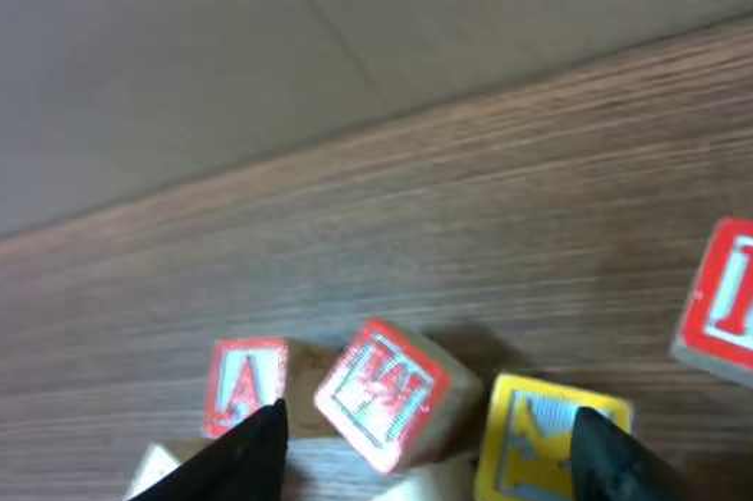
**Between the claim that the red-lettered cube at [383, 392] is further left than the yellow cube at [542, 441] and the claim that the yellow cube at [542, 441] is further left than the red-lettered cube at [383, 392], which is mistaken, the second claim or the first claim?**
the second claim

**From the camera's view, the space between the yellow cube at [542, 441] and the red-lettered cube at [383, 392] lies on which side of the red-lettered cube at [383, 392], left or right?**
right

